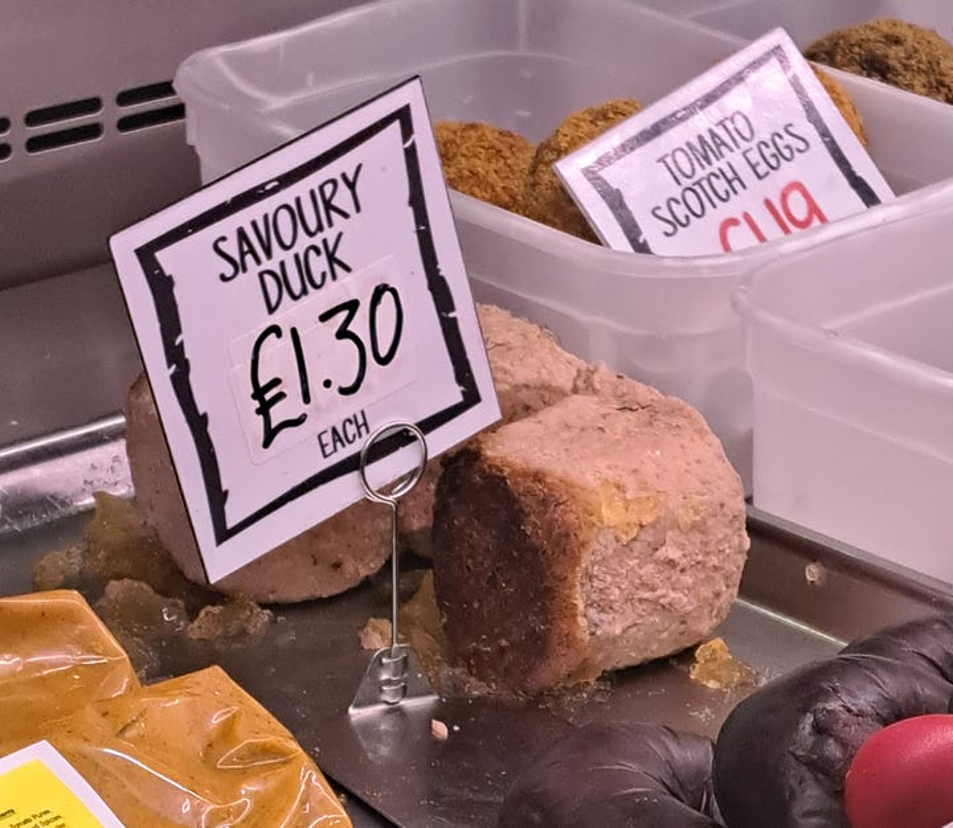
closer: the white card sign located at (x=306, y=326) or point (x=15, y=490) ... the white card sign located at (x=306, y=326)
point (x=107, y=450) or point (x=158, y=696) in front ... point (x=158, y=696)
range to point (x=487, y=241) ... 676 mm
